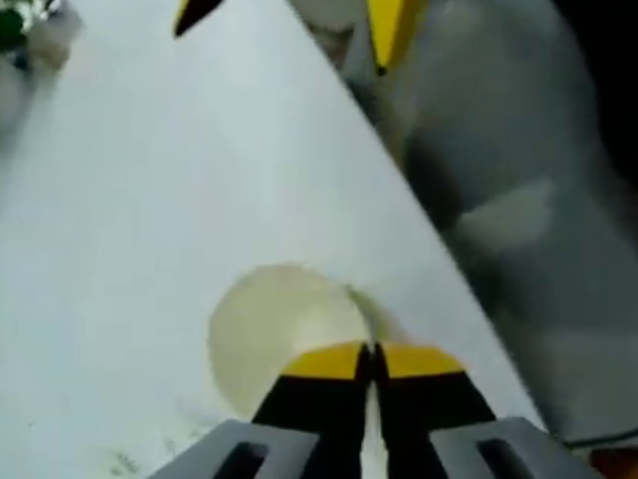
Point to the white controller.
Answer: Can't see any white controller
